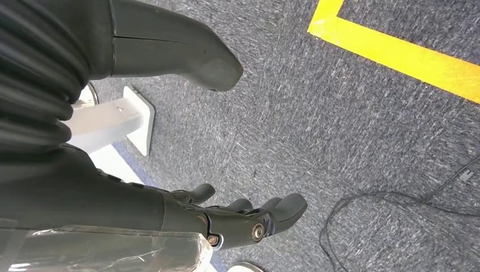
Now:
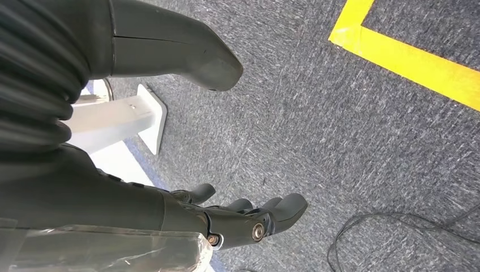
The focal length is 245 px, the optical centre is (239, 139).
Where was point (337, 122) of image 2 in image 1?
[320, 110]
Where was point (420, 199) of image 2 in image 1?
[401, 177]
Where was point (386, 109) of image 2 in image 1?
[365, 94]
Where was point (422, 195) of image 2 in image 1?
[402, 173]
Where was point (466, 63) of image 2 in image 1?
[433, 47]
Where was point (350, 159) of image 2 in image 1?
[335, 145]
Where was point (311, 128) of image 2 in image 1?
[296, 118]
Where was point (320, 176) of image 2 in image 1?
[308, 163]
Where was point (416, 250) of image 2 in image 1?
[400, 225]
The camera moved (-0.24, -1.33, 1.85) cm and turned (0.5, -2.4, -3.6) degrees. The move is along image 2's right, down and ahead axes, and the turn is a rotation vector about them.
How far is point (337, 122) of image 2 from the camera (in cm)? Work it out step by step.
Same point in image 1: (320, 110)
Lens distortion: small
Corrected for the turn = (320, 110) rotated by (-0.5, 2.4, 3.6) degrees = (333, 117)
Parallax in y = 117 - 122 = -5 px, too small to triangulate
Depth by eye: about 60.9 cm
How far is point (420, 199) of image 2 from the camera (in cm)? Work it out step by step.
Same point in image 1: (401, 177)
Lens distortion: small
Corrected for the turn = (401, 177) rotated by (-0.5, 2.4, 3.6) degrees = (414, 191)
Parallax in y = 191 - 199 = -8 px, too small to triangulate
Depth by eye: about 51.5 cm
